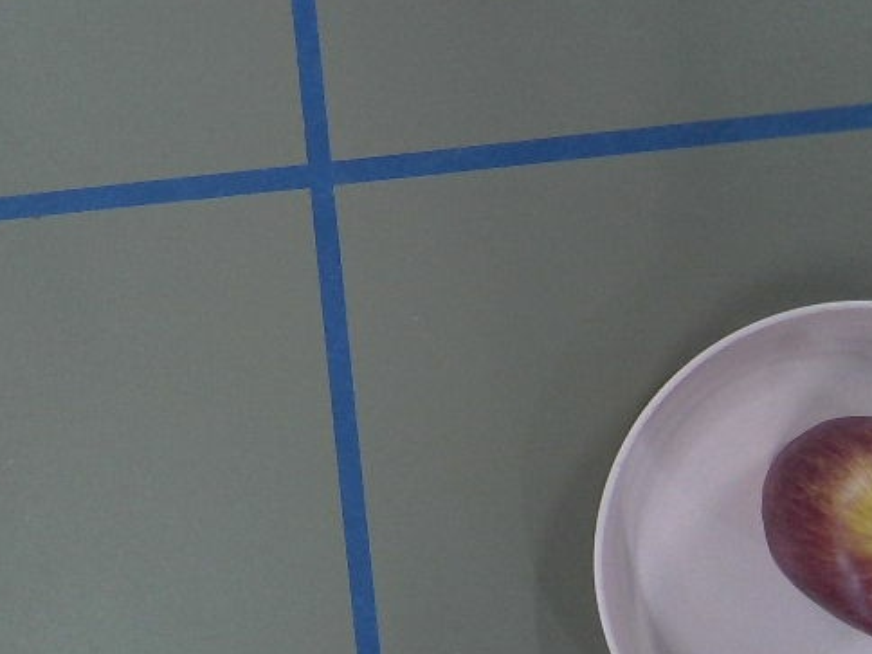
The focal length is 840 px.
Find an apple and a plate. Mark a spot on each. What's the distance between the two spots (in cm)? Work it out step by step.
Apple: at (865, 525), depth ≈ 27.3 cm
Plate: at (681, 588), depth ≈ 34.2 cm
Offset in the image plane ≈ 5.5 cm
Depth offset = 34.2 - 27.3 = 6.9 cm
Total distance = sqrt(offset in the image plane^2 + depth offset^2) = sqrt(5.5^2 + 6.9^2) = 8.8 cm
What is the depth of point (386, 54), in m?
0.350
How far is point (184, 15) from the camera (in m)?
0.355
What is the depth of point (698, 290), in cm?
34.5
